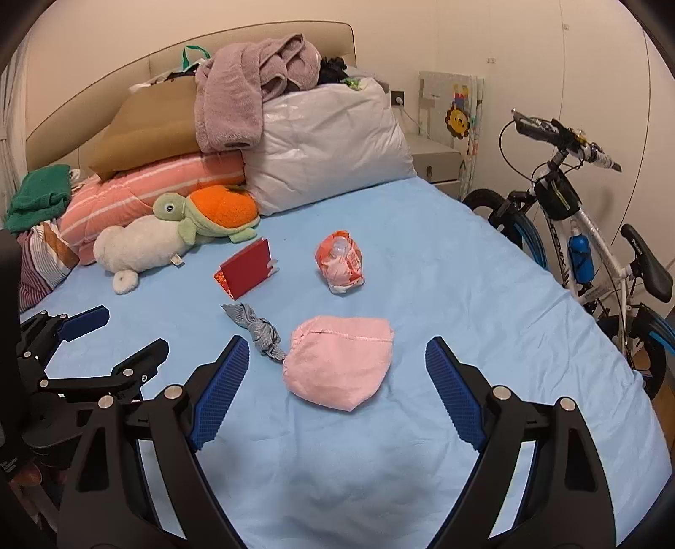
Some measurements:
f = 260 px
The vector from the crumpled orange-and-white plastic wrapper at pixel 341,263 to pixel 346,265 has a length of 8 mm.
The range from the camera to the purple towel at pixel 236,97 is 457 mm.
Pixel 239,245 lies at roughly 530 mm from the camera.
The brown paper bag at pixel 147,131 appears at a camera distance of 446 mm.
